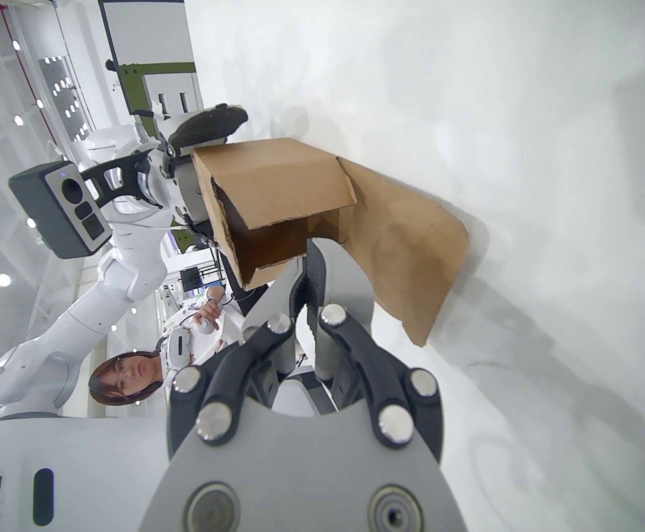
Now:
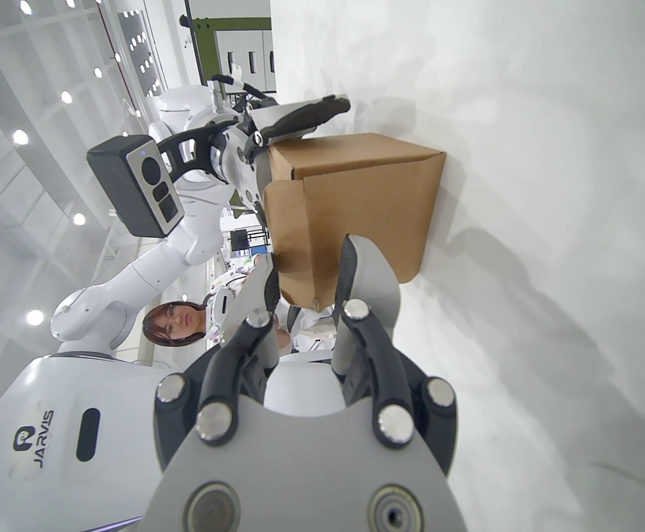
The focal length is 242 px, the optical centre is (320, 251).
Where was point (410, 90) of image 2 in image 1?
[304, 109]
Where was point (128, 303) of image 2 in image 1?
[69, 353]
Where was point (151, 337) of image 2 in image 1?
[101, 399]
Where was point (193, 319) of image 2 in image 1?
[146, 368]
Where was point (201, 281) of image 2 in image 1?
[152, 329]
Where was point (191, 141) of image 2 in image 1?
[117, 169]
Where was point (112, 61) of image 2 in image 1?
[33, 107]
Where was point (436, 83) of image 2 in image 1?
[318, 101]
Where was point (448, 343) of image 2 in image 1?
hidden
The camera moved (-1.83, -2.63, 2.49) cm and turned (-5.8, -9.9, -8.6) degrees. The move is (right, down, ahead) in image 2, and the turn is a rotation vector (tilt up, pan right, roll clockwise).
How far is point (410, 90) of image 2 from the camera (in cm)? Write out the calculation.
Match in image 1: (304, 109)
Lens distortion: small
Corrected for the turn = (304, 109) rotated by (5.8, 9.9, 8.6) degrees = (371, 74)
Parallax in x = 371 - 410 = -39 px
Pixels from centre = 371 - 320 = 51 px
Depth = (focal length · move right - pixels from centre · move ahead) / parallax = (242 · (-1.83) - 51 · 2.49) / (-39) = (-442.86 - 126.99) / (-39) = -569.85 / (-39) = 14.6 cm
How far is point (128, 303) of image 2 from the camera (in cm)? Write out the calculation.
Match in image 1: (69, 353)
Lens distortion: too large to triangulate
Depth ≈ 49.8 cm
